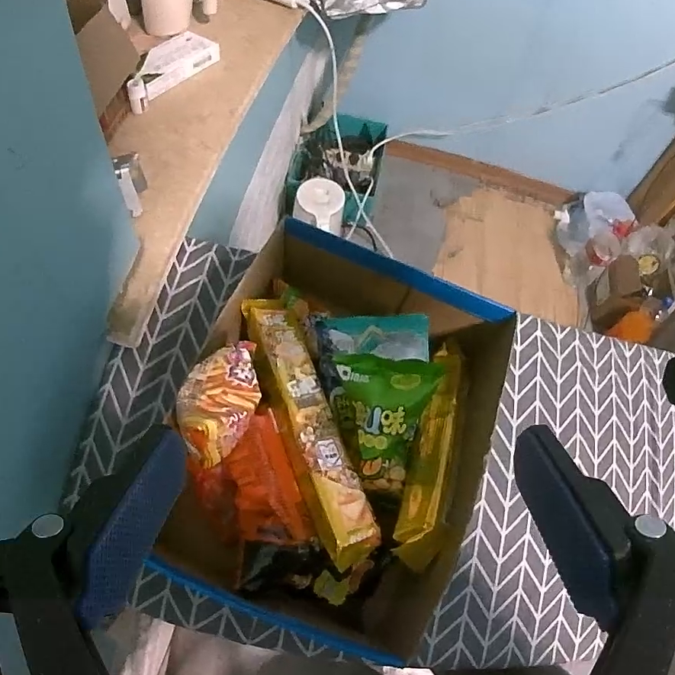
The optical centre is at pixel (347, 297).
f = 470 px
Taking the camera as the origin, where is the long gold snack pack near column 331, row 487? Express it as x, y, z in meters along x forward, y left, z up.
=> (0.306, 0.011, -0.129)
